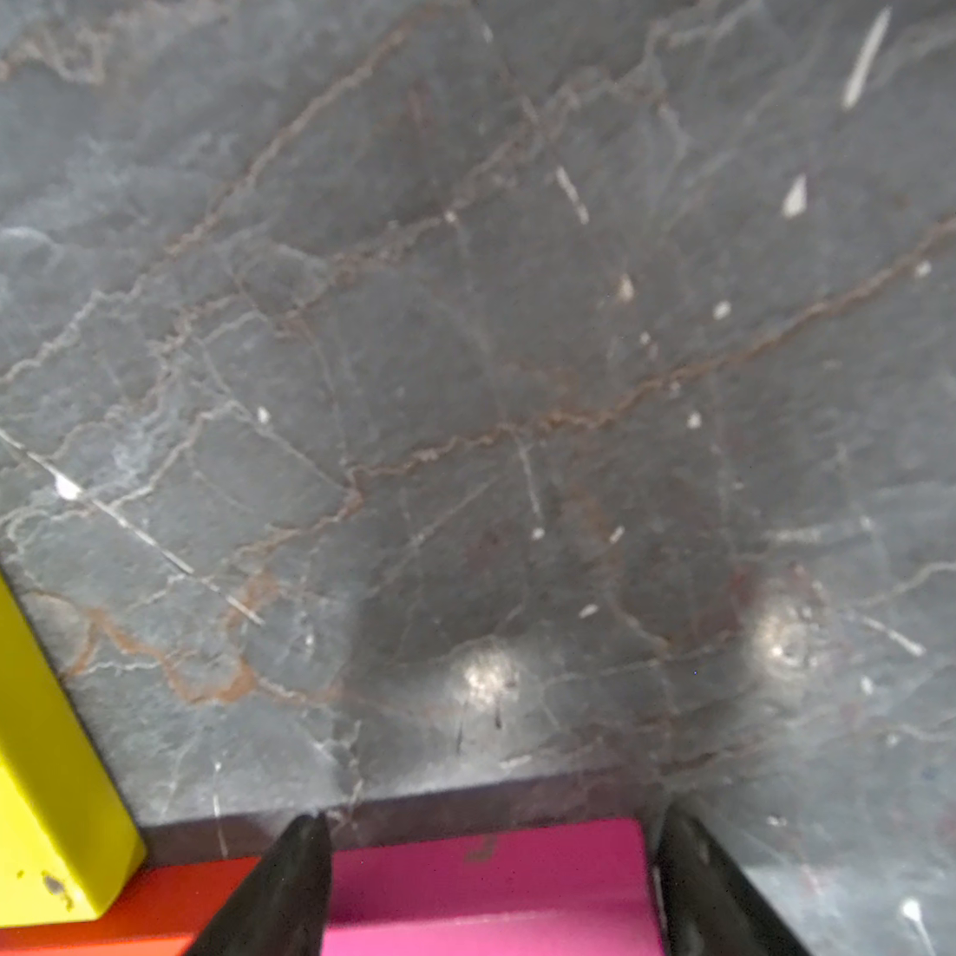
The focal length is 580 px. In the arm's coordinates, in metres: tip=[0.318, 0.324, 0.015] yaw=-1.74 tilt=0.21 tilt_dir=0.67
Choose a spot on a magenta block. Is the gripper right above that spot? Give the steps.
Magenta block: pixel (491, 925)
Going straight down, the gripper lands at: (509, 842)
Offset right in the image ≈ -0.001 m
Offset up in the image ≈ -0.005 m
Image right, in the arm's axes = (cos(yaw), sin(yaw)) = (cos(-1.74), sin(-1.74)) = (-0.168, -0.986)
Image up, in the arm's axes = (-sin(yaw), cos(yaw)) = (0.986, -0.168)
Move = offset right * image right + offset up * image up = -0.001 * (-0.168, -0.986) + (-0.005) * (0.986, -0.168) = (-0.005, 0.002) m
Target = tip + move = (0.318, 0.324) + (-0.005, 0.002) = (0.313, 0.326) m
Distance to move = sqrt((-0.005)^2 + 0.002^2) = 0.005 m
Lined up (within 0.02 m)? 0.005 < 0.02, so yes
